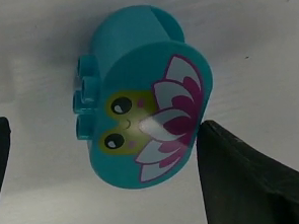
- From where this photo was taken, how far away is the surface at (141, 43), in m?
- 0.118 m or so.
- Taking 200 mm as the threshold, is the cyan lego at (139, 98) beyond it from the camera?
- no
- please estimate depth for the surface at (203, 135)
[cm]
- It's roughly 13.9 cm from the lens.
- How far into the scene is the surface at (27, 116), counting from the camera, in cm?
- Roughly 15.9 cm from the viewpoint.
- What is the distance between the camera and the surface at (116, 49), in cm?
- 12.2 cm or so.
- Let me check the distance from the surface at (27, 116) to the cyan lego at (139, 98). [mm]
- 57 mm
